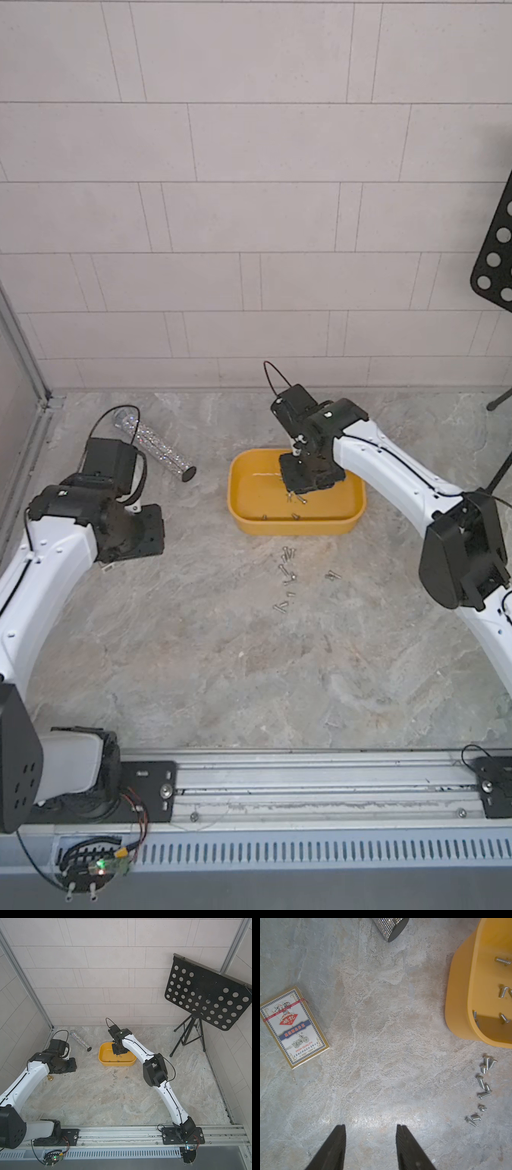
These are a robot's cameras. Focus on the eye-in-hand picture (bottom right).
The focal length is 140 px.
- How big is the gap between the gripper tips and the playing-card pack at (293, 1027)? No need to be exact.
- 16 cm
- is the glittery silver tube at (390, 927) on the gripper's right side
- yes
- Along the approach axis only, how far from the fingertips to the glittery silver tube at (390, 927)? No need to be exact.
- 16 cm
